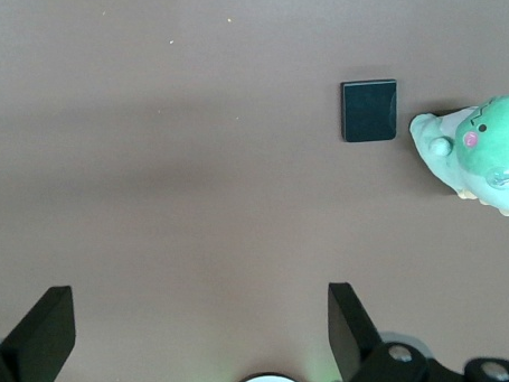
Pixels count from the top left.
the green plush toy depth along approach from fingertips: 27.1 centimetres
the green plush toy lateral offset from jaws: right: 28.9 centimetres
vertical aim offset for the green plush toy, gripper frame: up: 1.0 centimetres
